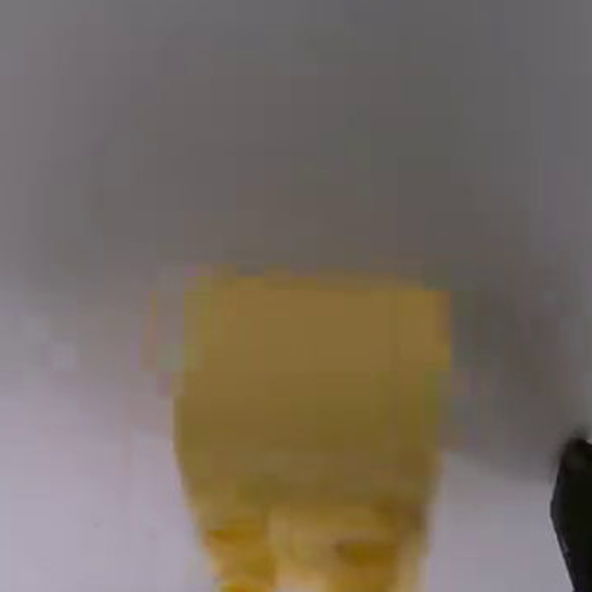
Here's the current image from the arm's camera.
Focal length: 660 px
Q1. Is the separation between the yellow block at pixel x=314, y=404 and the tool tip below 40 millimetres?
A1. Yep

